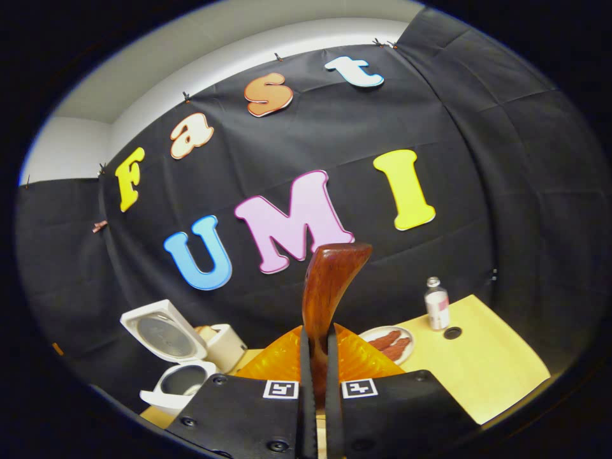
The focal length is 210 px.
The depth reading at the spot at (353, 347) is 9.5 centimeters.
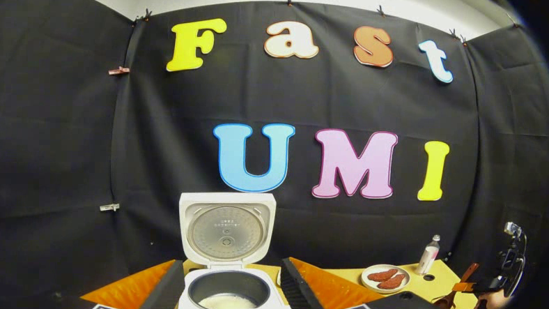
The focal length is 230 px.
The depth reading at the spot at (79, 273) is 56.0 centimeters.
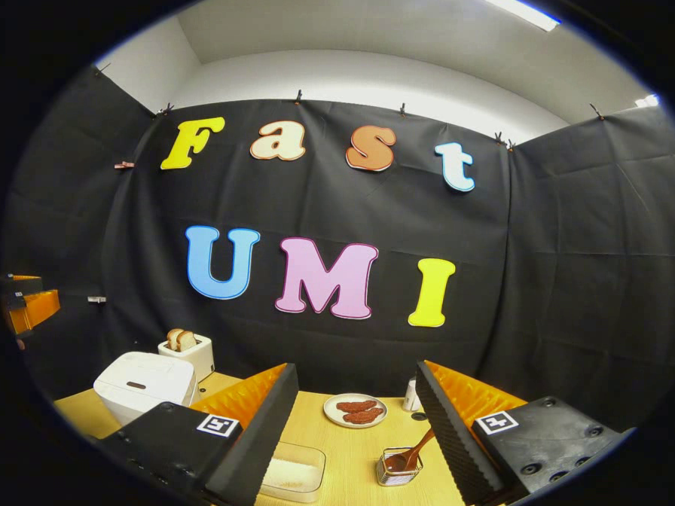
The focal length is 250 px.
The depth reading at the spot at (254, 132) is 94.4 centimeters.
